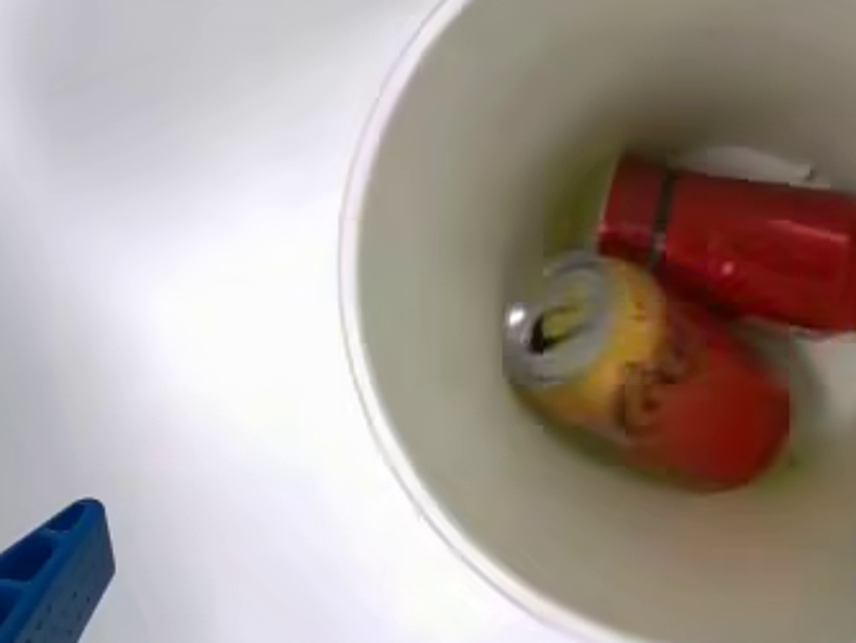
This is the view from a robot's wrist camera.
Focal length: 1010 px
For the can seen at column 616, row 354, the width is 6.2 cm.
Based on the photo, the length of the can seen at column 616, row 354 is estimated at 12.3 cm.
